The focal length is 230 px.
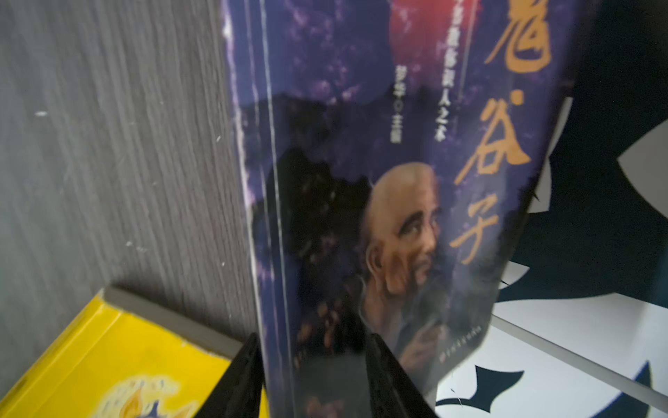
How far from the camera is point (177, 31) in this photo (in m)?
0.105

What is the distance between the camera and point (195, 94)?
4.47 inches

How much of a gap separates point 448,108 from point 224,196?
0.113 m

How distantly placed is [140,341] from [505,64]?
0.192 meters

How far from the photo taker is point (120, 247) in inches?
4.31

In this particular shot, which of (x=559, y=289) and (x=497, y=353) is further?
(x=497, y=353)

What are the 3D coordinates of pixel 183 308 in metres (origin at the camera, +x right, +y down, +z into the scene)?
(-0.075, 0.050, 0.130)

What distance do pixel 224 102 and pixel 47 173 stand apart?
7.6 centimetres

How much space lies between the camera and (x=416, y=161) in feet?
0.288

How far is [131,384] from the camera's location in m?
0.109

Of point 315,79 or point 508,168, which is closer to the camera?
point 315,79

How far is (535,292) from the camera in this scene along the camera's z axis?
272 mm

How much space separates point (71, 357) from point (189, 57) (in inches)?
5.14

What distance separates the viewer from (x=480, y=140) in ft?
0.329

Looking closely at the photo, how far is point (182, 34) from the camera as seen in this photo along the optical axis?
0.349ft

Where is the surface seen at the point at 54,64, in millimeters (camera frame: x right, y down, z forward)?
(-99, -52, 88)

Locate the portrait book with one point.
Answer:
[380, 162]

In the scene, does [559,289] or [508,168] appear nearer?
[508,168]
